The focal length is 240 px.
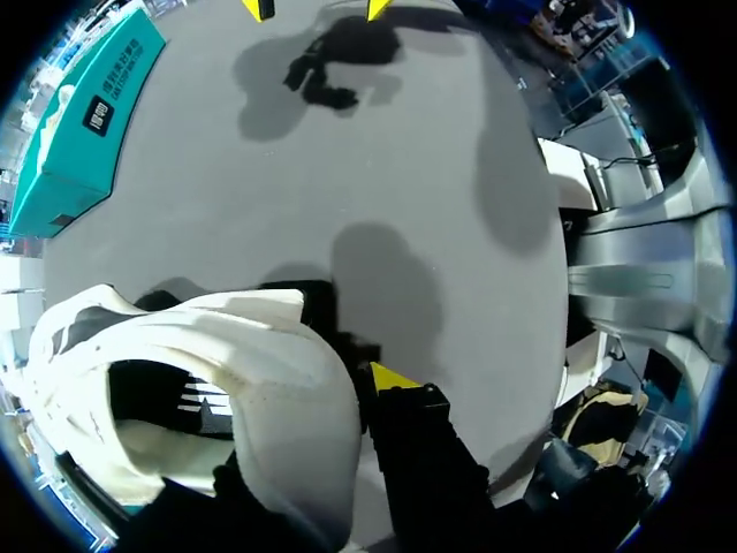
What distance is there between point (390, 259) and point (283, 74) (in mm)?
260

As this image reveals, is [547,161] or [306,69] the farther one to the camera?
[547,161]

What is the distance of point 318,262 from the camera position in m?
0.217

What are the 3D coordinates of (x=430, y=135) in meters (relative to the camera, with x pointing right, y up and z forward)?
(0.075, 0.151, 0.224)

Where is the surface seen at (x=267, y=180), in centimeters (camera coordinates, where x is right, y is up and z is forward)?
(-9.0, 9.2, 21.1)

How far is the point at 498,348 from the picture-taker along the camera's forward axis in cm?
23.2

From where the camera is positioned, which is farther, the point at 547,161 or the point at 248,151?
the point at 547,161

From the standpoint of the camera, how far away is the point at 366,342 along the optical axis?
221mm

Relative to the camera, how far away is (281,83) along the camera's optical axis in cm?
21.0

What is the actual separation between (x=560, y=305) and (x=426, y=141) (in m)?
0.266

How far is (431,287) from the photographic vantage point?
0.738 feet

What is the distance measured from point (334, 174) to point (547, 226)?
26.4 cm

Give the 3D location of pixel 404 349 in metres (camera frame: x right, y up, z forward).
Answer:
(0.042, -0.071, 0.224)

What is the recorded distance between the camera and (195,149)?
0.666 feet

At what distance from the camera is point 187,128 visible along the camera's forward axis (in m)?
0.201

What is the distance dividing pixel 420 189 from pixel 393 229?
51mm

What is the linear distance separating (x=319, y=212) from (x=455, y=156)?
157 millimetres

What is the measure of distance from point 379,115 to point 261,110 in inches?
5.15

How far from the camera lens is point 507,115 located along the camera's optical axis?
0.765 ft

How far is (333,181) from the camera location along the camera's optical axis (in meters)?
0.217

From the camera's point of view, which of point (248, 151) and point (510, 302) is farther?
point (510, 302)
